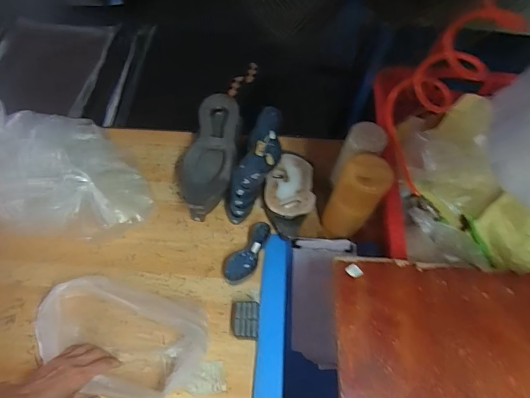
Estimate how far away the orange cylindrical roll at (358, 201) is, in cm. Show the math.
Endpoints: (380, 156), (326, 236)
True span ≈ 17.6 cm
Span in the image = √((380 − 326)² + (236 − 156)²) = 97 px
Focal length ≈ 380 px
Distance = focal length × true span / span in the image = 380 × 17.6 / 97 = 68.9 cm
